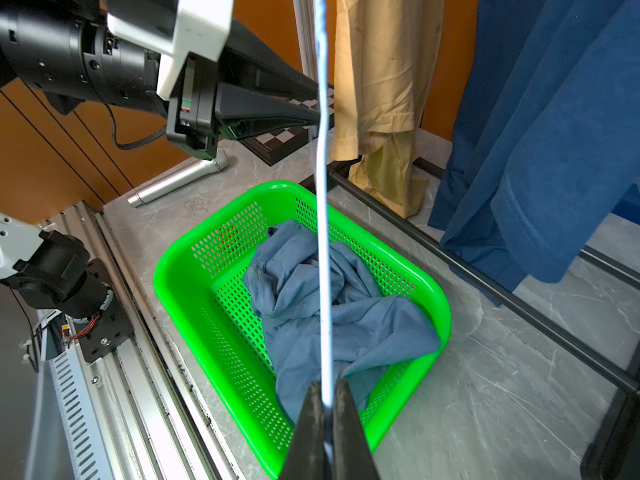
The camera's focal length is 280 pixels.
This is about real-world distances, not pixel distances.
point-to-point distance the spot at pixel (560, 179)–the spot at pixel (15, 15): 34.1 cm.
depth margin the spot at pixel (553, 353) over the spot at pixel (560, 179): 22.0 cm.
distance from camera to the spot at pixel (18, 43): 17.9 cm.
